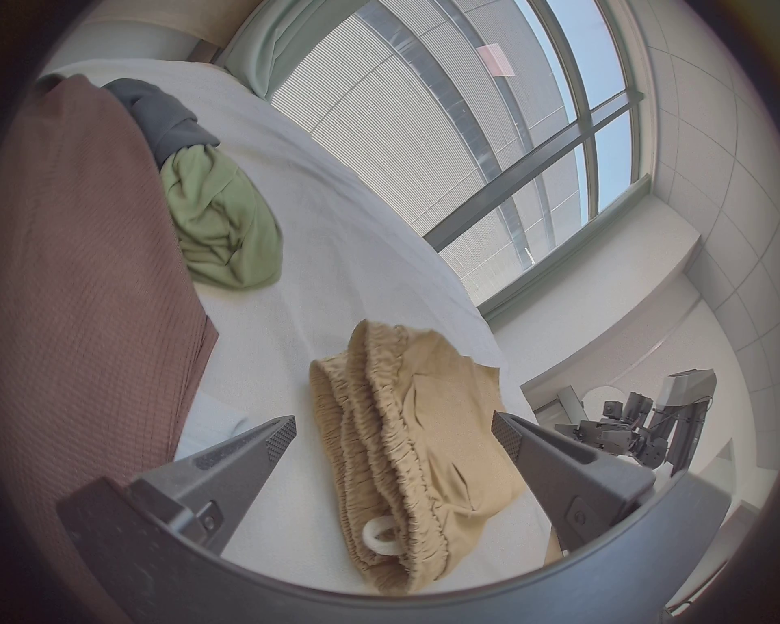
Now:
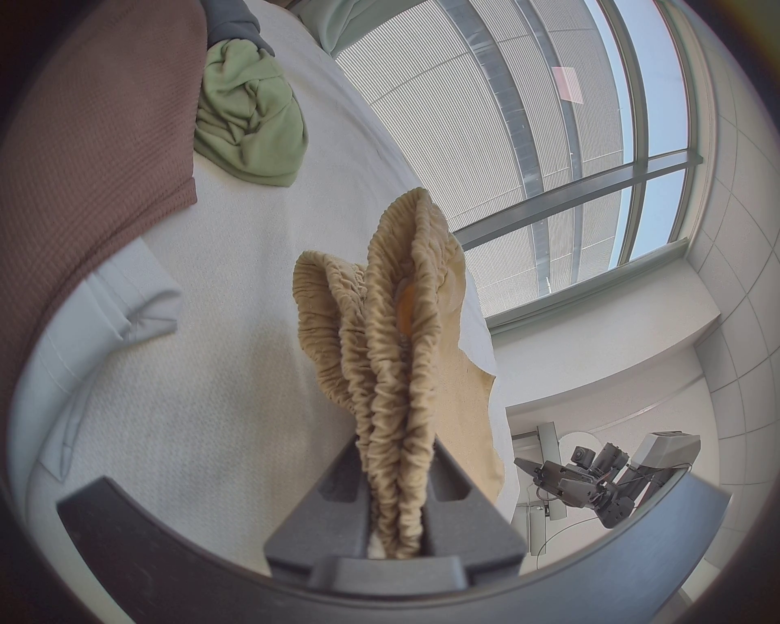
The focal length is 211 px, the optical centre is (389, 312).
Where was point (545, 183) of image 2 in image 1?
[499, 159]
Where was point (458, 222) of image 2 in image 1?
[427, 219]
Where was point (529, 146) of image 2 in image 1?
[475, 132]
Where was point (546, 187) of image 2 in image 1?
[501, 163]
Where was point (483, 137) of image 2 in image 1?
[430, 138]
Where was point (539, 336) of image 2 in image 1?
[534, 307]
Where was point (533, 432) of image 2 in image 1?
[554, 400]
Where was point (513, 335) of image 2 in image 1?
[509, 315]
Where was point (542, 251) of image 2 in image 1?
[514, 224]
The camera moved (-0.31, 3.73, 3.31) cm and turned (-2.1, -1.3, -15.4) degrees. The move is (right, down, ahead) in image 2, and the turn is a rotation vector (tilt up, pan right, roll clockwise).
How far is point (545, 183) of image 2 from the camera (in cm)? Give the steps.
In image 1: (499, 159)
Lens distortion: too large to triangulate
Estimated depth ≈ 102.6 cm
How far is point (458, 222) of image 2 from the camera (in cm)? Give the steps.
In image 1: (427, 219)
Lens distortion: too large to triangulate
Estimated depth ≈ 131.2 cm
